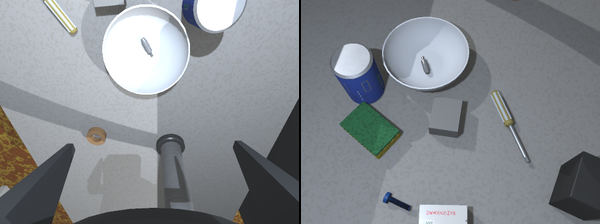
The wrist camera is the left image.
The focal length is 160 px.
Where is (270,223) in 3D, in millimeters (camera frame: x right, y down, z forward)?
(57, 53, 80)

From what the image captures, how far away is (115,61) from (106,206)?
68.3 cm

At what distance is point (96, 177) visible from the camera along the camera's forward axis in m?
0.63

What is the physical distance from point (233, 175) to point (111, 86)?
1.792ft

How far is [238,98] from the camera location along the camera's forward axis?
0.44 m

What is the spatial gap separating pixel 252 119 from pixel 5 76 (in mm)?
669

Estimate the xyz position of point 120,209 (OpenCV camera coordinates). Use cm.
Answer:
(-13.6, 45.7, 76.8)

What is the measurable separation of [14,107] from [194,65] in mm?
505

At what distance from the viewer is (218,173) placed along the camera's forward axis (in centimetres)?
61.3

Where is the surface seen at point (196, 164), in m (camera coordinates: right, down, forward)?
(0.166, 0.186, 0.587)

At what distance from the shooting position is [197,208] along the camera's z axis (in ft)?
2.48

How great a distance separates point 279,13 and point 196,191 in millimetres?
629

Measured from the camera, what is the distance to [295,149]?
1.940ft

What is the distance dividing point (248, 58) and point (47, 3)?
43.4 cm

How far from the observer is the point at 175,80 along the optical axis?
1.176ft

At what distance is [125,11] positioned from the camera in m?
0.29

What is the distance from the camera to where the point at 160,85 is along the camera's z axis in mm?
383

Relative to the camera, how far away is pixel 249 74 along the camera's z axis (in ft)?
1.32
